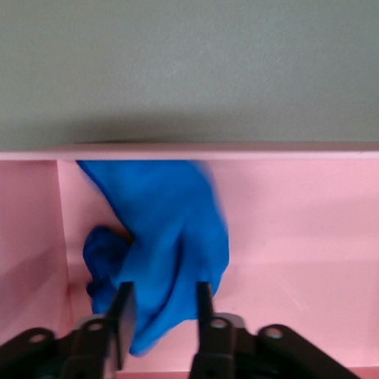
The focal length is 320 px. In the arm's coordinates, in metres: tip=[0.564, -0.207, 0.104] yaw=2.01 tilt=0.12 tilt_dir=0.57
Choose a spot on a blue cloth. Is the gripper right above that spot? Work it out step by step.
Blue cloth: pixel (159, 248)
Going straight down, the gripper lands at: (167, 252)
Offset right in the image: about -0.005 m
Offset up in the image: about 0.003 m
Image right, in the arm's axes = (cos(yaw), sin(yaw)) = (cos(2.01), sin(2.01)) = (-0.425, 0.905)
Image up, in the arm's axes = (-sin(yaw), cos(yaw)) = (-0.905, -0.425)
Move = offset right * image right + offset up * image up = -0.005 * (-0.425, 0.905) + 0.003 * (-0.905, -0.425) = (-0.001, -0.006) m
Goal = tip + move = (0.564, -0.207) + (-0.001, -0.006) = (0.563, -0.213) m
Distance to move = sqrt((-0.001)^2 + (-0.006)^2) = 0.006 m
Lined up (within 0.02 m)? 0.006 < 0.02, so yes
